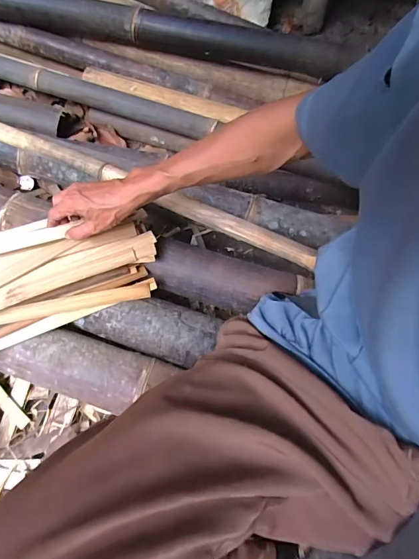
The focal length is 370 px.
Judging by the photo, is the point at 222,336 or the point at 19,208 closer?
the point at 222,336

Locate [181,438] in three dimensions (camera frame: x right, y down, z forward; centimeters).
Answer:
(-2.6, 11.6, 30.5)

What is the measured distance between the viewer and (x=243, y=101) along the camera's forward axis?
89.0 centimetres

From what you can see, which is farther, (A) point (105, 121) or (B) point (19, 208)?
(A) point (105, 121)

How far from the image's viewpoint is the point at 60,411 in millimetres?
598

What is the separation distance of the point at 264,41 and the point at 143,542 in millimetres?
904

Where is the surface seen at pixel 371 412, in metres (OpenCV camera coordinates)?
(0.139, 0.111, 0.369)

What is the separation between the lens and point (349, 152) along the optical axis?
306 mm

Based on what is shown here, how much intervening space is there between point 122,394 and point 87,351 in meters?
0.076

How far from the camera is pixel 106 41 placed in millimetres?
854

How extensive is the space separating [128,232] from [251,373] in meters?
0.293

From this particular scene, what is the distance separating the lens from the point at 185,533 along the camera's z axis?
0.917 feet

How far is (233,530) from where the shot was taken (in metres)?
0.321

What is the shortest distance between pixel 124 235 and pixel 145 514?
37.8 centimetres

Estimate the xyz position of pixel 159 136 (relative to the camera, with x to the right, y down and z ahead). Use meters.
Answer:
(-0.132, -0.367, 0.874)

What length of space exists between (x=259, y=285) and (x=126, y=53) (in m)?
0.712

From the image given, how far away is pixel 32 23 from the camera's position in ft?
2.731

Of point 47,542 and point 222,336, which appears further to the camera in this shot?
point 222,336

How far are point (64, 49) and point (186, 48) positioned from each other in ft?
1.068

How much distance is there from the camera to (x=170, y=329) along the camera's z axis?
1.830 feet

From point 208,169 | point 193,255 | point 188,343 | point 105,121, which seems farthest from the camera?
point 105,121

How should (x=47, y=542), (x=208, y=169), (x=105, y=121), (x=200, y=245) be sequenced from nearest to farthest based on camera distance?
1. (x=47, y=542)
2. (x=208, y=169)
3. (x=200, y=245)
4. (x=105, y=121)

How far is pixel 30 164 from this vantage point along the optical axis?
0.656m
